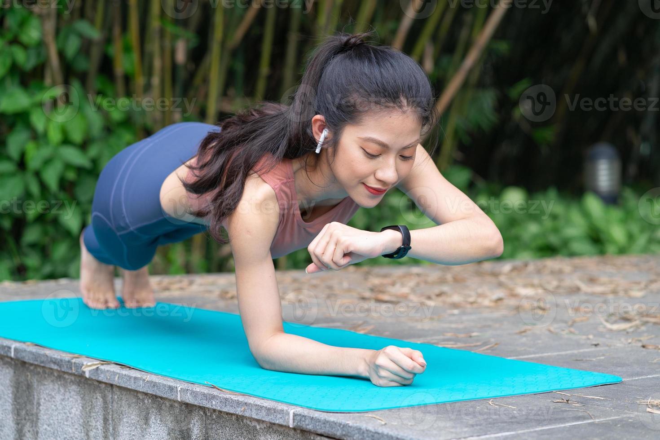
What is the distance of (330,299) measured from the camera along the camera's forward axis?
6480 mm

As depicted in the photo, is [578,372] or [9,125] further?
[9,125]

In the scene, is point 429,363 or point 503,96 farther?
point 503,96

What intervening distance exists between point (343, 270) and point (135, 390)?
5.41 m

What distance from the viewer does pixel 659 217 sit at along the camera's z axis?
12.6m

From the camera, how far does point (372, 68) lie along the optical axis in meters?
3.32

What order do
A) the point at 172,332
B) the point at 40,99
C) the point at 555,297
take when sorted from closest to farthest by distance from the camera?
the point at 172,332, the point at 555,297, the point at 40,99

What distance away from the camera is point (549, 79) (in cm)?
1484

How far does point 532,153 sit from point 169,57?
27.3 ft

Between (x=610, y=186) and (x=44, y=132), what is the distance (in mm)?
7016

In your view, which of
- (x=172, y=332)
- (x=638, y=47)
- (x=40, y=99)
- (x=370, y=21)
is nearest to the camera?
(x=172, y=332)

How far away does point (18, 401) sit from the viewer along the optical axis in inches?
171

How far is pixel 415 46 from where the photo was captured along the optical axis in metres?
10.2

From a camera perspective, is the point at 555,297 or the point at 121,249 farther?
the point at 555,297

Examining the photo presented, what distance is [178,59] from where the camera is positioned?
27.8 feet

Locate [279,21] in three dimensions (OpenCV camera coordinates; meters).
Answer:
(-0.32, -1.27, 9.54)

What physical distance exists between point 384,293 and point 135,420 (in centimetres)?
333

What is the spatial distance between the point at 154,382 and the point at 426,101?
876mm

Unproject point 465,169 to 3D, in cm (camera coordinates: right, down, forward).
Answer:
(101, -38, 1113)

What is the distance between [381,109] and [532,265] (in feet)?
19.2

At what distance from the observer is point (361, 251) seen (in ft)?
9.82

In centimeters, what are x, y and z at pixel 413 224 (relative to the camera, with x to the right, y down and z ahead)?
(59, 3, 1054)

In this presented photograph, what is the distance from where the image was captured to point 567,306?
5.97m
